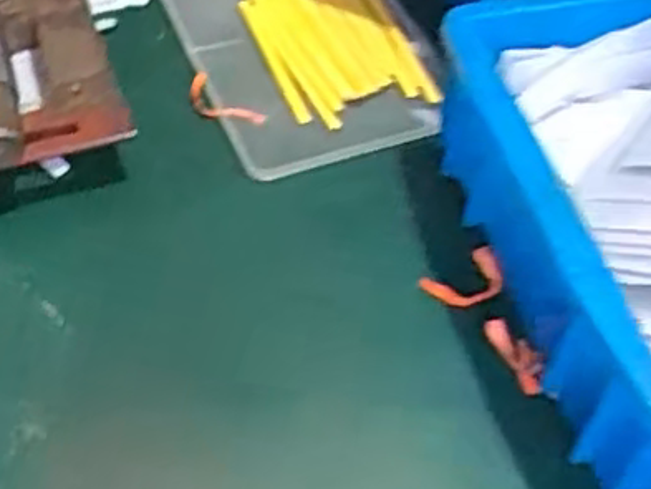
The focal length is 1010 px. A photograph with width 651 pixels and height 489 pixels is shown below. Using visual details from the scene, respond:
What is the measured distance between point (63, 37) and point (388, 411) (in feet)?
0.781

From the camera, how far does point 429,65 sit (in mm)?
540

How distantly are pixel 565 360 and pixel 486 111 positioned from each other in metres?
0.097

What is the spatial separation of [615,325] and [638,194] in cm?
8.1

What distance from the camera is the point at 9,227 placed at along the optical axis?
1.479 feet

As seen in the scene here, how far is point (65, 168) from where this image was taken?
0.473 metres

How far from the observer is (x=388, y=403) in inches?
16.23

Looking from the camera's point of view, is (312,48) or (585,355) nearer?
(585,355)

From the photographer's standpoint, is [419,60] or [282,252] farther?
[419,60]

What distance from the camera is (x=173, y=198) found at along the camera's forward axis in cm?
47.0

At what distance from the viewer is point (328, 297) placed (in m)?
0.438

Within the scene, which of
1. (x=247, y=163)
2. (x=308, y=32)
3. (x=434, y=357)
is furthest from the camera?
(x=308, y=32)

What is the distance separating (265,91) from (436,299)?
14.4 cm

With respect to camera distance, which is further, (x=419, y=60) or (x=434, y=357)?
(x=419, y=60)

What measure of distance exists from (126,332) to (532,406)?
165 mm

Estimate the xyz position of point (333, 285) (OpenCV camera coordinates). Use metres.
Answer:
(0.003, 0.017, 0.439)

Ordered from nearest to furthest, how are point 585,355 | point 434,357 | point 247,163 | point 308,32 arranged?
point 585,355, point 434,357, point 247,163, point 308,32

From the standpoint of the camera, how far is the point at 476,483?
0.396 meters

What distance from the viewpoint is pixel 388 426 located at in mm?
406

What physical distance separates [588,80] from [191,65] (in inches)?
7.74

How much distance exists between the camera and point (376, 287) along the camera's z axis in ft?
1.451

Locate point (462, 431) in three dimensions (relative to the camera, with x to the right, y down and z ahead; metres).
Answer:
(0.052, 0.072, 0.409)

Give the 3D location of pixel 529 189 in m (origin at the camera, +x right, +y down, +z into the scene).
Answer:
(0.074, -0.021, 0.380)
